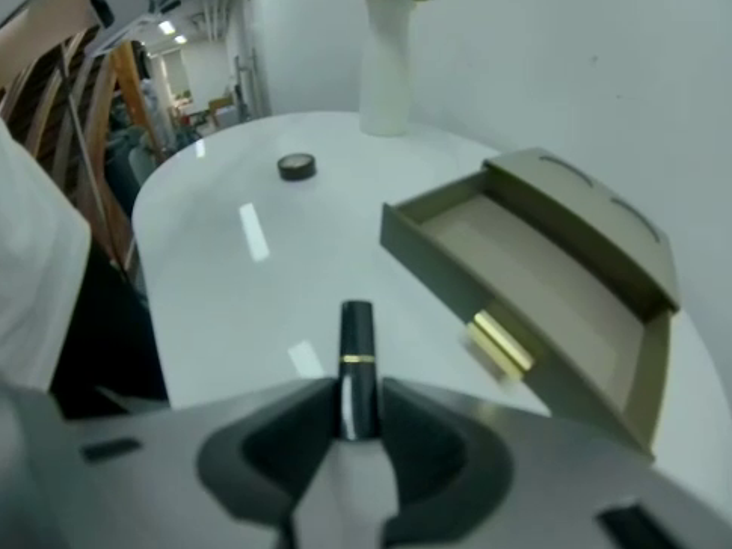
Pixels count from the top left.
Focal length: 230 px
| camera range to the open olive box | 16.9 cm |
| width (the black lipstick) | 1.9 cm |
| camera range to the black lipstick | 12.0 cm |
